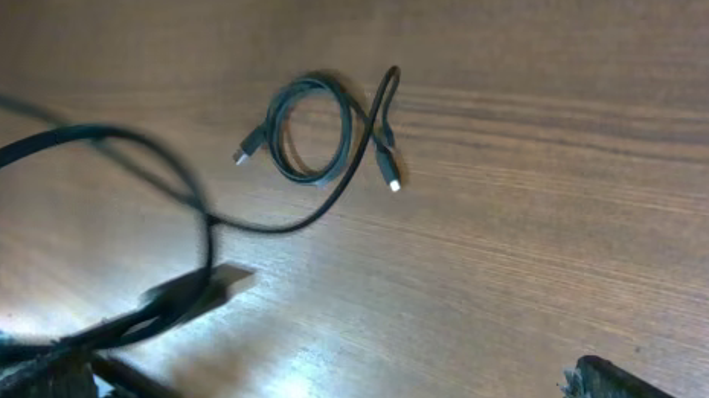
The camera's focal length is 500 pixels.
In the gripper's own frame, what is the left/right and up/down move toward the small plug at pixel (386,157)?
3.6 cm right, 5.6 cm down.
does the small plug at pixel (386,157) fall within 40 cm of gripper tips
Yes.
